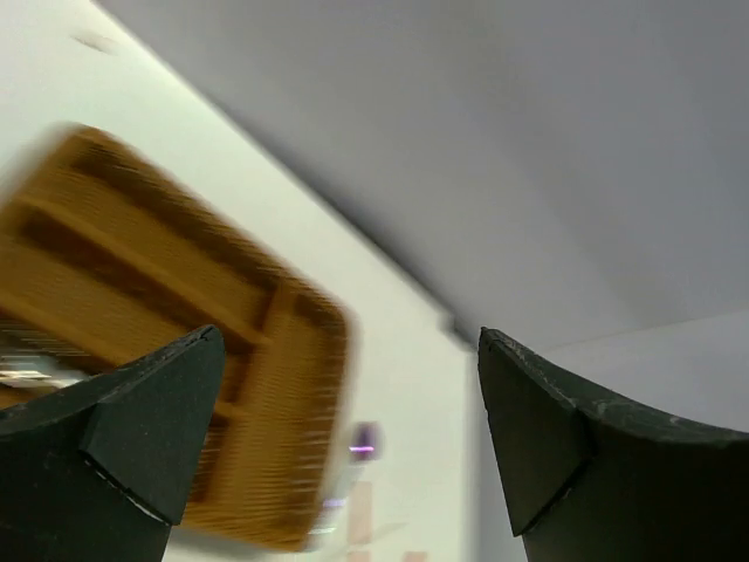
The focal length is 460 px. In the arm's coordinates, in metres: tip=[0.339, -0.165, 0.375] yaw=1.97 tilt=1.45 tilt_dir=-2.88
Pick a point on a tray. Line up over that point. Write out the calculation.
Tray: at (118, 264)
Going straight down, the gripper lands at: (13, 448)
Error right in the picture ≈ 0.023 m
Error up in the picture ≈ 0.164 m
Picture right, in the arm's axes = (cos(yaw), sin(yaw)) = (cos(1.97), sin(1.97)) = (-0.389, 0.921)
Picture up, in the arm's axes = (-sin(yaw), cos(yaw)) = (-0.921, -0.389)
Move = error right × picture right + error up × picture up = 0.023 × (-0.389, 0.921) + 0.164 × (-0.921, -0.389) = (-0.160, -0.043) m
Target = tip + move = (0.339, -0.165) + (-0.160, -0.043) = (0.179, -0.208) m
Length of the move = √((-0.160)² + (-0.043)²) = 0.166 m
Lined up before the move (within 0.02 m)? 0.166 ≥ 0.02, so no
